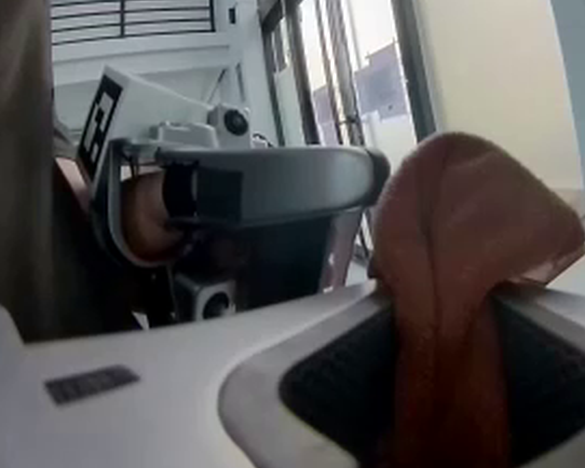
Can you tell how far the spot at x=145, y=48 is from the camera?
The photo places the spot at x=145, y=48 at a depth of 12.0 ft.

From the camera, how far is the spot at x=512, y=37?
The depth of the spot at x=512, y=37 is 2.8 ft.

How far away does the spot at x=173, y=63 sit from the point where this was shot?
By my estimate, the spot at x=173, y=63 is 12.5 ft from the camera.

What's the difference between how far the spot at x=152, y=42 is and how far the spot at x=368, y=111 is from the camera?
The distance from the camera to the spot at x=152, y=42 minus the distance to the spot at x=368, y=111 comes out to 5.7 ft.

